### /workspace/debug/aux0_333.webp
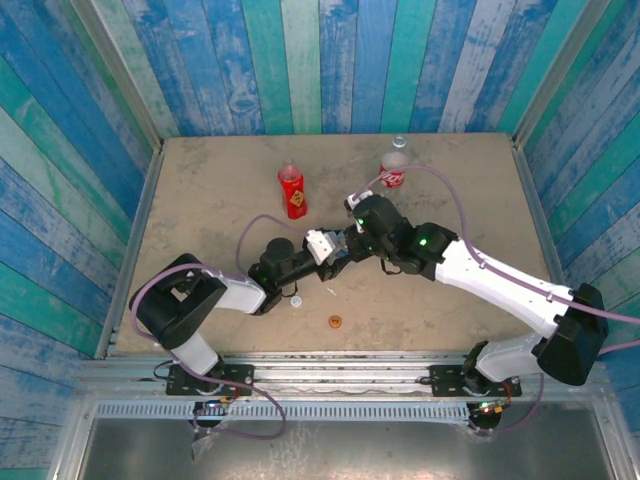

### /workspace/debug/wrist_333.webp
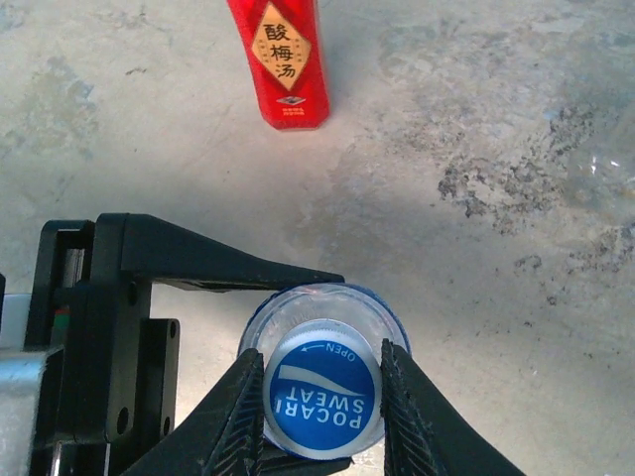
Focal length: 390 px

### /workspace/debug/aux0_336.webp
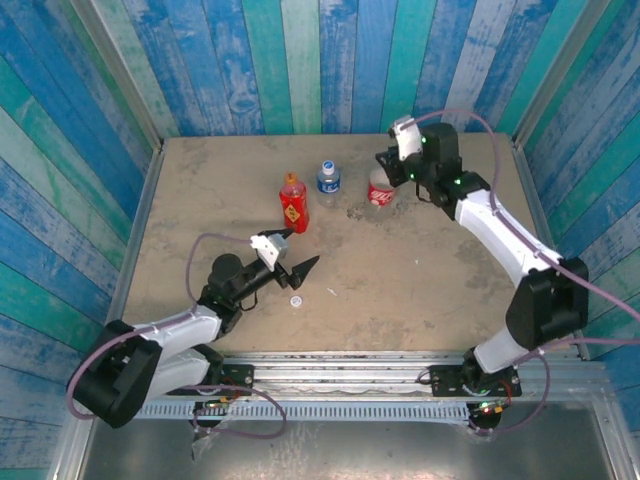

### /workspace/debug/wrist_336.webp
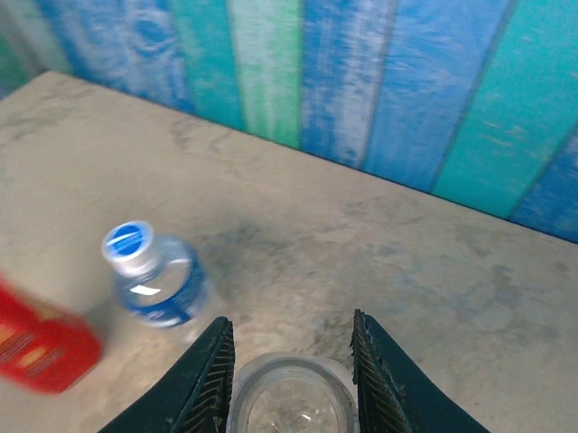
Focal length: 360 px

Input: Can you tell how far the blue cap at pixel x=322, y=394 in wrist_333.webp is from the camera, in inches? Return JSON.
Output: {"value_in": 3.6}
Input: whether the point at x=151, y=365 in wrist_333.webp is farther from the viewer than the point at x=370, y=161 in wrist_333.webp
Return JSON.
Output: {"value": false}
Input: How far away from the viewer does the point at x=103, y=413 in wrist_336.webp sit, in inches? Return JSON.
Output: {"value_in": 12.3}
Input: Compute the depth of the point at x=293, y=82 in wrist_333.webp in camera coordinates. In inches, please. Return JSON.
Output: {"value_in": 11.6}
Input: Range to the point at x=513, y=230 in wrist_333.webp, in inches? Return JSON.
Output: {"value_in": 12.2}
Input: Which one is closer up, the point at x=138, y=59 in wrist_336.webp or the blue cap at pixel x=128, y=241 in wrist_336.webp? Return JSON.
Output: {"value": "blue cap at pixel x=128, y=241 in wrist_336.webp"}
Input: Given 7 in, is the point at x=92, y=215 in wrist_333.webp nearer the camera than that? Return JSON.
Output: {"value": false}
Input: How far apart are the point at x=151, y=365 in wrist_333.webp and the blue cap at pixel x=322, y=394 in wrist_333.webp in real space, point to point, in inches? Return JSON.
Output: {"value_in": 3.9}
